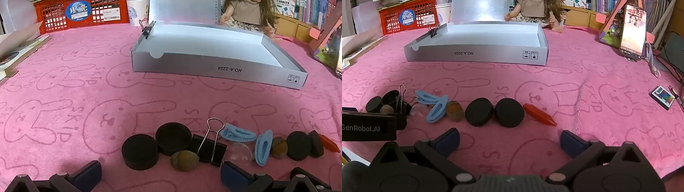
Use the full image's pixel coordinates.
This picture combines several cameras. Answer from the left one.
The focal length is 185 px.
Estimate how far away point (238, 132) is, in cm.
17.7
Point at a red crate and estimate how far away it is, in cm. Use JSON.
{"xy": [82, 10], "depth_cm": 52.5}
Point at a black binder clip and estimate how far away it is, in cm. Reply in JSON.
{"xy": [209, 149], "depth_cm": 16.2}
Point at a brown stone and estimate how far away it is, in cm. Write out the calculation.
Position in the image: (184, 160)
Edge pixels: (170, 161), (199, 161)
Apparent size = 199 - 170 = 29 px
Physical size ≈ 2.5 cm
Depth = focal length × physical size / apparent size = 185 × 2.5 / 29 = 15.9 cm
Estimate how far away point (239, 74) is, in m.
0.261
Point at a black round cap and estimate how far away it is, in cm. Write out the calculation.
Position in the image: (139, 152)
Edge pixels: (122, 156), (158, 147)
Apparent size = √((158 - 122)² + (156 - 147)²) = 37 px
Physical size ≈ 3.2 cm
Depth = focal length × physical size / apparent size = 185 × 3.2 / 37 = 16.0 cm
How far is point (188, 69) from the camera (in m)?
0.268
